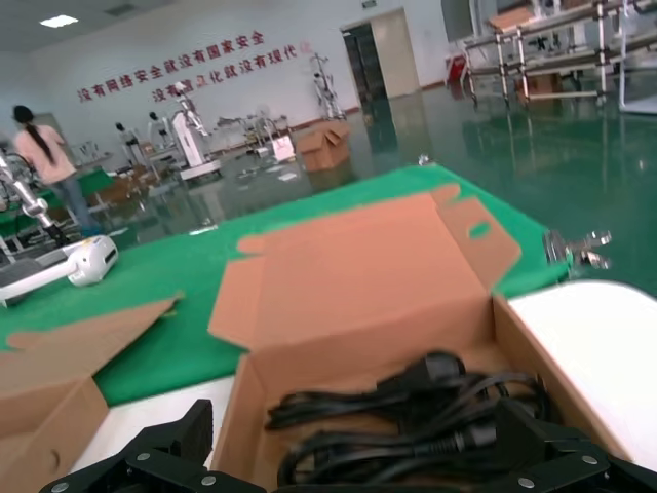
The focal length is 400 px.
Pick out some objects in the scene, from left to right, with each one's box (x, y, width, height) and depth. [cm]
1. brown cardboard carton: [0, 298, 177, 195]; 44.3 cm
2. open cardboard box: [210, 185, 415, 306]; 40.9 cm
3. black power cable: [266, 352, 283, 135]; 28.1 cm
4. brown cardboard carton: [297, 121, 53, 51]; 387.3 cm
5. metal rack: [465, 0, 192, 104]; 399.1 cm
6. brown cardboard carton: [515, 74, 48, 29]; 408.1 cm
7. metal clamp: [543, 230, 69, 39]; 45.4 cm

